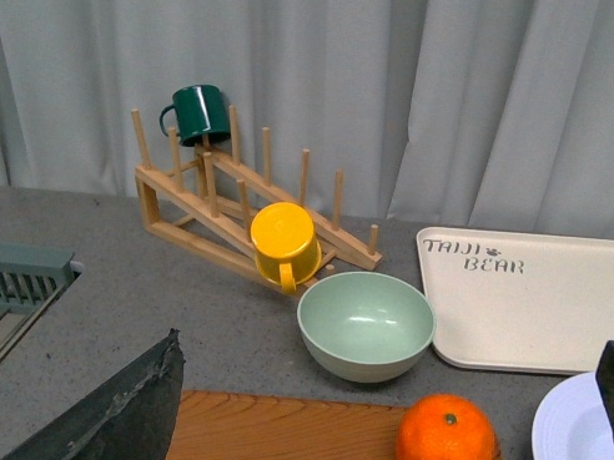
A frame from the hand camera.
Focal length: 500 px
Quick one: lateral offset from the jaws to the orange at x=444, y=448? right by 6.4 cm
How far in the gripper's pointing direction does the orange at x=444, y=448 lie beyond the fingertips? approximately 15.7 cm
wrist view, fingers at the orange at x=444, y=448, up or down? down
